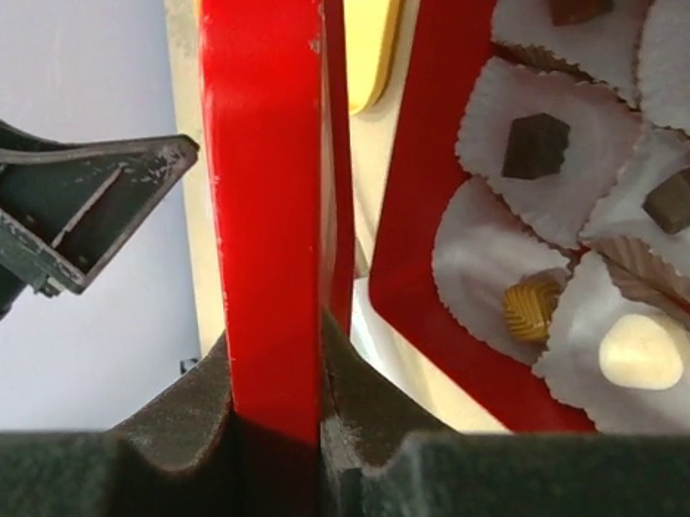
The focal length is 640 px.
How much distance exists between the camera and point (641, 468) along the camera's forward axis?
0.03 m

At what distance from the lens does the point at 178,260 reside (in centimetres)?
82.8

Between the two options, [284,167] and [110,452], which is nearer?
[110,452]

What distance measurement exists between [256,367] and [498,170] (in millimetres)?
257

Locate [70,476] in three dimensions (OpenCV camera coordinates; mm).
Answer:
(-14, 11, 32)

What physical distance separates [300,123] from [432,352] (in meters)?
0.27

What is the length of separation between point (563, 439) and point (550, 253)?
0.921 ft

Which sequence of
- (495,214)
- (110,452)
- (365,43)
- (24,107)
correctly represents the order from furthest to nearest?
(24,107) > (365,43) > (495,214) > (110,452)

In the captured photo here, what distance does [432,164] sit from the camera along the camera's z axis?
0.33m

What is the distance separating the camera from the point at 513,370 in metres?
0.32

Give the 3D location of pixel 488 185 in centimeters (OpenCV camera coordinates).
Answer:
(7.0, -3.6, 32.5)

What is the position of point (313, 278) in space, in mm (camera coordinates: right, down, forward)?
(-4, 2, 74)

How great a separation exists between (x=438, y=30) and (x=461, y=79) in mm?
32

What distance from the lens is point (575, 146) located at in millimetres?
284

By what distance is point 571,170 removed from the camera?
28.8 cm

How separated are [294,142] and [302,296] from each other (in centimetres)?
1.9

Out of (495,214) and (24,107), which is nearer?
(495,214)

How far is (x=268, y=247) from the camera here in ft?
0.24

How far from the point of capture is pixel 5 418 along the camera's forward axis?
2.410 feet

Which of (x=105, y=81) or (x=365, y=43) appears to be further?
(x=105, y=81)

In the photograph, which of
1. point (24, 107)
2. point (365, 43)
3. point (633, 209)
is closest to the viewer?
point (633, 209)

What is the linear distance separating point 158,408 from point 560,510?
0.06 metres

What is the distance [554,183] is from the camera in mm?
295
